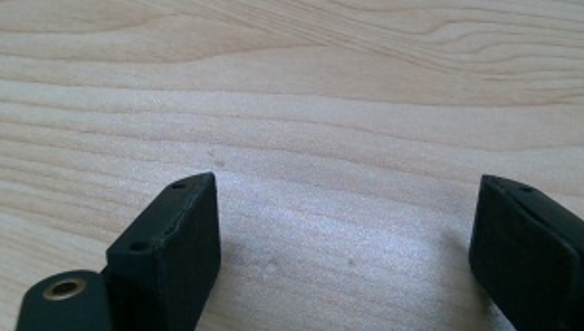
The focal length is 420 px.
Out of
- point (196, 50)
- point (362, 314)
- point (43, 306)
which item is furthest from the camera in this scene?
point (196, 50)

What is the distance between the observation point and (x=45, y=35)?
0.151m

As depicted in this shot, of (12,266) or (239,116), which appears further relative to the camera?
(239,116)

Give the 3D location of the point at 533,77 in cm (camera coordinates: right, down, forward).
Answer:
(7.8, -2.8, 13.3)

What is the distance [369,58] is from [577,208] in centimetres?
7.6

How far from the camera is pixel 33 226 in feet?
0.367

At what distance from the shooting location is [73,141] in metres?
0.126

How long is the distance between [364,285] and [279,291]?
21 millimetres

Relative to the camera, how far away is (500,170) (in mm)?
115

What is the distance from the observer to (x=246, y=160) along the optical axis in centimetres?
12.0

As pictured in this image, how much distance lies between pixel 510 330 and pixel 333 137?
0.068 meters

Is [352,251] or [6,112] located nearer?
[352,251]

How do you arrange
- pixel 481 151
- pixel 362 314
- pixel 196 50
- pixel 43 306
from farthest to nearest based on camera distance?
pixel 196 50 → pixel 481 151 → pixel 362 314 → pixel 43 306

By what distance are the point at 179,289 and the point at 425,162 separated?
0.255 ft

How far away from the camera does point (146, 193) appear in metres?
0.115

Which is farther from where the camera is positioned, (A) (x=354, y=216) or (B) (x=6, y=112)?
(B) (x=6, y=112)

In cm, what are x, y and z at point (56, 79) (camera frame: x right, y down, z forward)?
(-7.5, -2.7, 13.9)

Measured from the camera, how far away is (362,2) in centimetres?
15.5

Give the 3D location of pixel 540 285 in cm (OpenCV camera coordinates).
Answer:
(4.2, 2.0, 6.7)

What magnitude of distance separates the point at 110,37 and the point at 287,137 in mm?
75

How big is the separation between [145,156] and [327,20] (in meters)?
0.079

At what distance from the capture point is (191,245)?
7.5cm

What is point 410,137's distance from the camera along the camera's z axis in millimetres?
122
